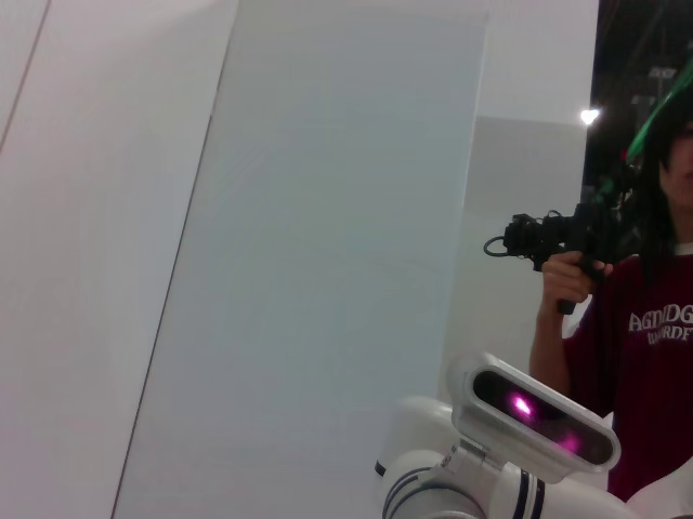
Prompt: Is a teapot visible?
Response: no

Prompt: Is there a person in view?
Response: yes

